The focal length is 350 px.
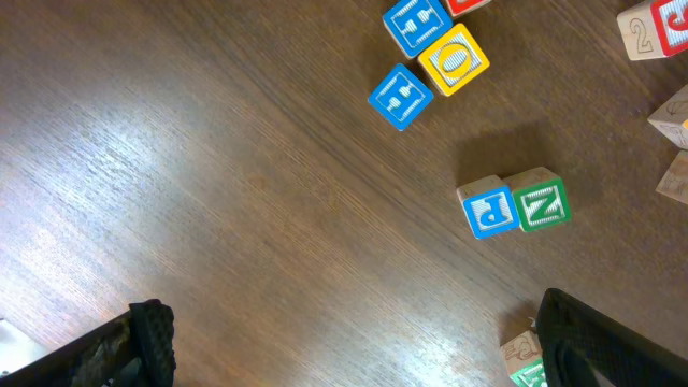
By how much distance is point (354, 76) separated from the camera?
0.25 m

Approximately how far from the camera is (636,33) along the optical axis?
0.654 ft

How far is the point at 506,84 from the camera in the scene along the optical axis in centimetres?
23.1

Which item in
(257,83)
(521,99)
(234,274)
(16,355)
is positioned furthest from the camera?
(16,355)

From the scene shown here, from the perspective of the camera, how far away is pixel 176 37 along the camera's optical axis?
258 millimetres

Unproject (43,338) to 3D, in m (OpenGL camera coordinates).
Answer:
(-0.331, -0.158, -0.381)

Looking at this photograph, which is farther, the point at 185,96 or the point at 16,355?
the point at 16,355

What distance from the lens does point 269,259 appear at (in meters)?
0.30

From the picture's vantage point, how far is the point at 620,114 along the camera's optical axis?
0.23 m

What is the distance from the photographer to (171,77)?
0.879 feet

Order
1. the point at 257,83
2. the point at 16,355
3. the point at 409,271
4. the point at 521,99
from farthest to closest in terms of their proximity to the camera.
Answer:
the point at 16,355 → the point at 409,271 → the point at 257,83 → the point at 521,99

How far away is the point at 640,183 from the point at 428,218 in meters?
0.14

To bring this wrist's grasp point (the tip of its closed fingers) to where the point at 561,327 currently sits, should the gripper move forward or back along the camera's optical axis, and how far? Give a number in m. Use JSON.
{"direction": "back", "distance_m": 0.017}

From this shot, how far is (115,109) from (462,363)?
363 millimetres

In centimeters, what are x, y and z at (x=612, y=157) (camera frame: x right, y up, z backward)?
(18.1, 2.5, -23.3)

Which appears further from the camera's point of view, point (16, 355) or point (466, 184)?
point (16, 355)

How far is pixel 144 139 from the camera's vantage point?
0.29 m

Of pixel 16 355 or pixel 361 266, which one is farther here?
pixel 16 355

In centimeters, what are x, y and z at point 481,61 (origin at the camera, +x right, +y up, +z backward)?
(8.0, 7.7, -20.2)

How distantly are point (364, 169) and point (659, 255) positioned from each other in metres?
0.22

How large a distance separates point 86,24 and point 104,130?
8.2 cm

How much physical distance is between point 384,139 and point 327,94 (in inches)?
2.07

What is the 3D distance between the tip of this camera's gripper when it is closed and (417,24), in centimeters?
17.5

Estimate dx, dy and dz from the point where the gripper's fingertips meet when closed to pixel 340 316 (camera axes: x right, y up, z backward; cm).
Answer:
(-0.3, -7.4, -21.2)

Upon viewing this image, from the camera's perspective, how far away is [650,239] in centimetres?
24.5

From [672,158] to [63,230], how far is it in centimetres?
49.9

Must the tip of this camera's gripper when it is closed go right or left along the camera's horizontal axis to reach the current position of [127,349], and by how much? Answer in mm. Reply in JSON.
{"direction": "left", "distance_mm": 46}
